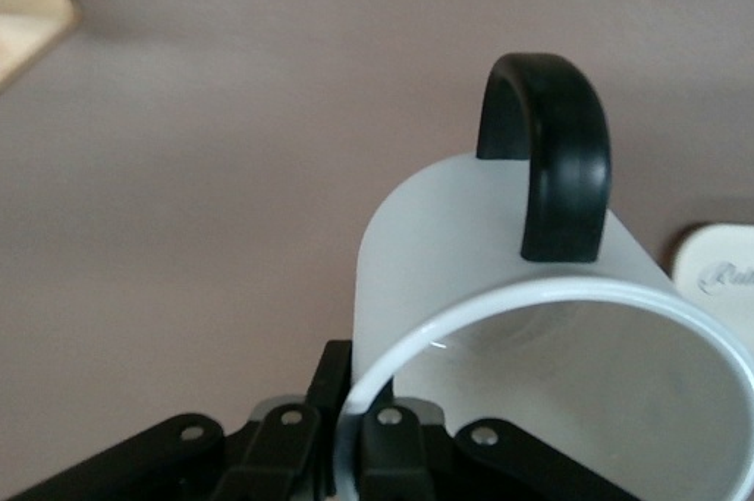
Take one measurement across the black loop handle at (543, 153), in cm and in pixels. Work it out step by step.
Physical span ≈ 4.5 cm
Edge pixels: (543, 54), (543, 261)
Apparent span = 261 - 54 = 207 px
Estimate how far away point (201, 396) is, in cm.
47.1
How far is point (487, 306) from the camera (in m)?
0.11
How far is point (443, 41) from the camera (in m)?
0.42
